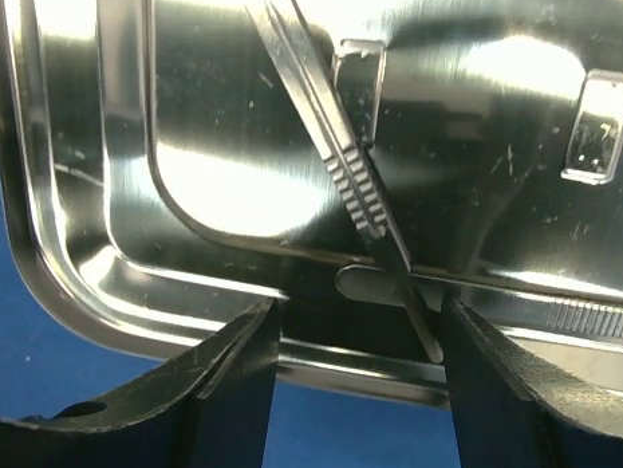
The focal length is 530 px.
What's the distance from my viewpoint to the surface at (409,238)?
Approx. 14.0 centimetres.

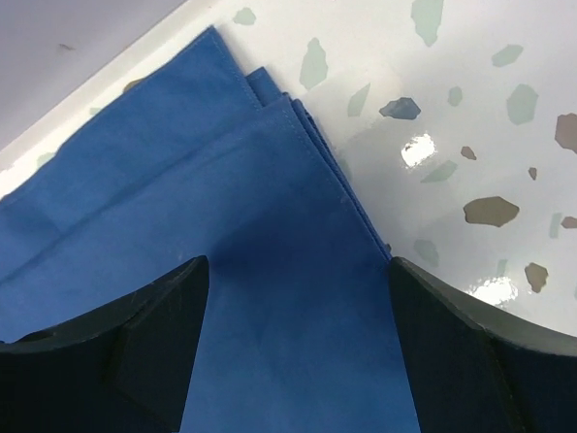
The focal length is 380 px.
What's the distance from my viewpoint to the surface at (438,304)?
Approx. 9.5 centimetres.

